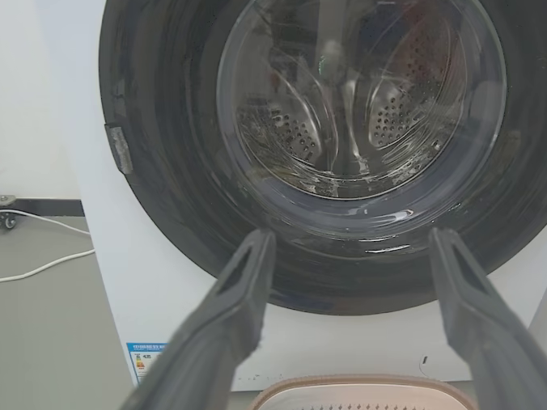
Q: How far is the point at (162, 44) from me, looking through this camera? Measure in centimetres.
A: It's roughly 38.1 cm from the lens.
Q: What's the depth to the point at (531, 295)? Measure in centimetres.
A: The camera is 52.2 cm from the point at (531, 295).
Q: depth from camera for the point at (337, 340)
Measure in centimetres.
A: Depth: 57.8 cm.
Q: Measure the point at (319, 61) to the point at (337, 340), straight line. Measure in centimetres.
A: 39.0 cm
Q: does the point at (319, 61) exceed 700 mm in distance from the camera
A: no
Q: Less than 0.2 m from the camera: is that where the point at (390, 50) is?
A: no
